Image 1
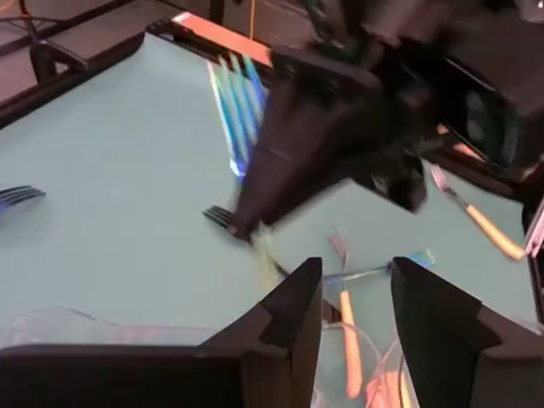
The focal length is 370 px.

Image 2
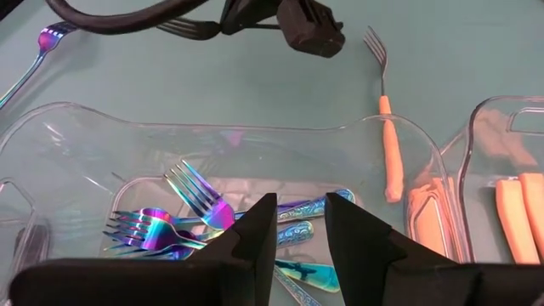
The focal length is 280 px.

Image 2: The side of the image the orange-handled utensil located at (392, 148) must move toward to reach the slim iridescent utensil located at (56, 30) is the left.
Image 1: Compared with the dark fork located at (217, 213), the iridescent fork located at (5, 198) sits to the left in the photo.
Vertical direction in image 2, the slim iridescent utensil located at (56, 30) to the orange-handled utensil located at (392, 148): down.
